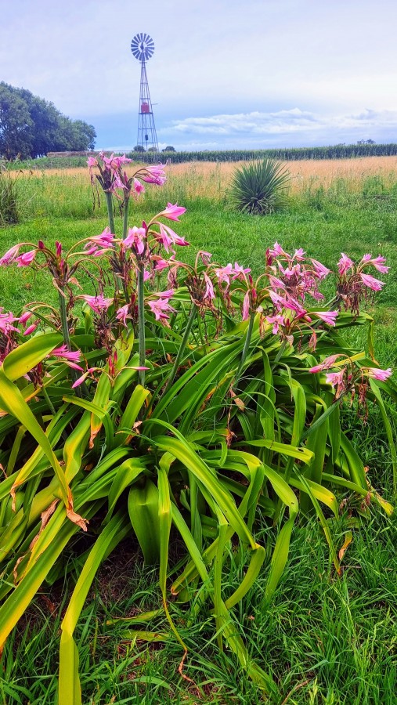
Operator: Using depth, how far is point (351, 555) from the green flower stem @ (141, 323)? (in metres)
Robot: Taking depth into account, point (351, 555) and the green flower stem @ (141, 323) are 0.97 m apart.
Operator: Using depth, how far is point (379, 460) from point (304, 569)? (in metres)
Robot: Taking depth into account, point (379, 460) and point (304, 569) are 0.69 m apart.
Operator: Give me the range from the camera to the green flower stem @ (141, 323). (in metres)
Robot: The distance between the lens and the green flower stem @ (141, 323) is 1.88 m.
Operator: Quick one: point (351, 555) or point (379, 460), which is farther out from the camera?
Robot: Of the two, point (379, 460) and point (351, 555), the farther is point (379, 460).
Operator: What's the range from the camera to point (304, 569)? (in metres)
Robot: The depth of point (304, 569) is 1.87 m.
